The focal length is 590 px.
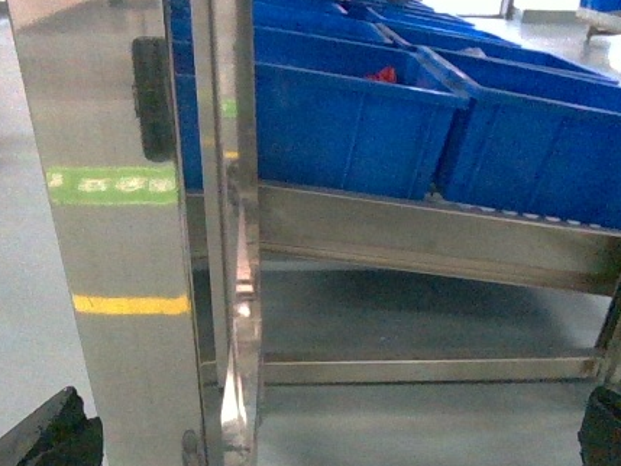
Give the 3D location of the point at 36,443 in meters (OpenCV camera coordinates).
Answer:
(-0.038, 0.029, 0.077)

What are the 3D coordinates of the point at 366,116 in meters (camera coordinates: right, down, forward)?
(0.076, -0.159, 0.819)

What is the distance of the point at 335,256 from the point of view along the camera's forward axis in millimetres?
884

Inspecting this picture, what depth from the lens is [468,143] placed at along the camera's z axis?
85.4 centimetres

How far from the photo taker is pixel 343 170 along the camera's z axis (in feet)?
2.80

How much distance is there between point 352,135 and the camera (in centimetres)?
83.0

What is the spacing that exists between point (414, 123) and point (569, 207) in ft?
0.97

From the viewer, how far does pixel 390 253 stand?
883 millimetres

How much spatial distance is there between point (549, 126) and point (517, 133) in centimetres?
4.6

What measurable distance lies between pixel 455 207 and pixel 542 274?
18.2cm

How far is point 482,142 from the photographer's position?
855 millimetres

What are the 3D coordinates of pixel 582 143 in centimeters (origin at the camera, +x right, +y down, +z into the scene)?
(39.4, -12.8, 87.4)

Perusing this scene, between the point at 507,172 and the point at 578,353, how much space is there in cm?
33.4

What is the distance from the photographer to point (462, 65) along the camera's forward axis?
112.8cm

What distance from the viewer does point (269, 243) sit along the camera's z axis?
34.07 inches

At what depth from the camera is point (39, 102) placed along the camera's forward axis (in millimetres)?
149
